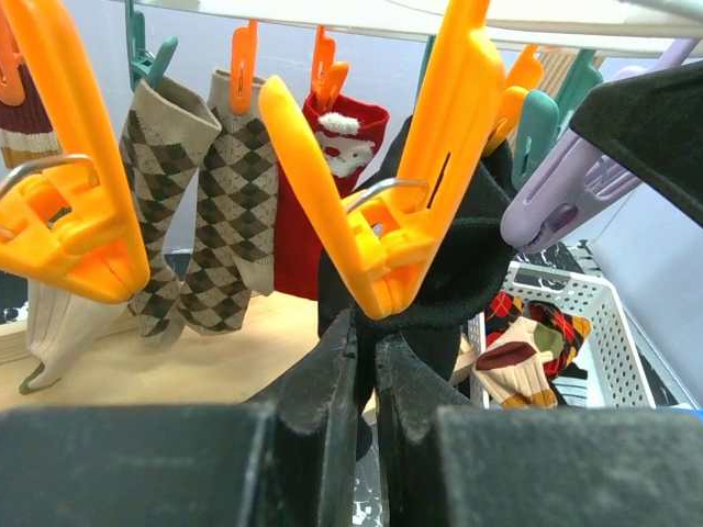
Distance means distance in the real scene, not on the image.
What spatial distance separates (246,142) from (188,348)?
0.998 feet

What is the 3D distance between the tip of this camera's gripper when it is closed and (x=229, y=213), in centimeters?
29.0

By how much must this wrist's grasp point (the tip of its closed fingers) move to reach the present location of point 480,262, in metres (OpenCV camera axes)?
(0.036, -0.019, 0.000)

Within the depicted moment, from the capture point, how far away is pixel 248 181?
392 mm

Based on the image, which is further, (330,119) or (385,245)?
(330,119)

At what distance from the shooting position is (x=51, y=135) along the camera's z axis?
303 millimetres

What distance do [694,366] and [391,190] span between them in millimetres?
867

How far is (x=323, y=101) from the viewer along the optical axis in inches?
13.32

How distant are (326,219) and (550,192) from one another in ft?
0.296

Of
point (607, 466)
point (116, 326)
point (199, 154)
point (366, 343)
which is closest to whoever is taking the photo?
point (607, 466)

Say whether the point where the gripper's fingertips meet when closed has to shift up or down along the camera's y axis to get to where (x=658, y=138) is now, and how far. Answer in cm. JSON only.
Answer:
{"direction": "up", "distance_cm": 4.9}

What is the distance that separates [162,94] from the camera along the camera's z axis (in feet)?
1.112

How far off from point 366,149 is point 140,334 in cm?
38.4

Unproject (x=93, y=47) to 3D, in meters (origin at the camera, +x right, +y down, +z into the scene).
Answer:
(-0.253, -0.213, 0.477)

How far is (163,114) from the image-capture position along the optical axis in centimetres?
33.4

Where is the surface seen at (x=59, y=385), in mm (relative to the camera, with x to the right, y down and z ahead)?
(-308, 130, 512)

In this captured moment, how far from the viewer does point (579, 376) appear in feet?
2.087

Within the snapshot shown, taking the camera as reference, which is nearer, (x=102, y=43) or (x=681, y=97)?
(x=681, y=97)

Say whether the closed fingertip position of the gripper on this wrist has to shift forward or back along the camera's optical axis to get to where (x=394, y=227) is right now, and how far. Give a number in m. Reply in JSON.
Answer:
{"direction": "back", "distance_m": 0.054}

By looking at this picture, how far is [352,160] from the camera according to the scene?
347mm

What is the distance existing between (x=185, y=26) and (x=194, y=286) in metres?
0.259

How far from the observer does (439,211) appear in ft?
0.297

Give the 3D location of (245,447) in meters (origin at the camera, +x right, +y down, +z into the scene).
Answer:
(-0.007, 0.012, 0.032)

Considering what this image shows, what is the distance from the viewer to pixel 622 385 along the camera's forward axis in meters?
0.606

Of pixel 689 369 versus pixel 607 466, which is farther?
pixel 689 369

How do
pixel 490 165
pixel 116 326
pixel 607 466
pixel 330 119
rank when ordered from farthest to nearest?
pixel 116 326, pixel 330 119, pixel 490 165, pixel 607 466
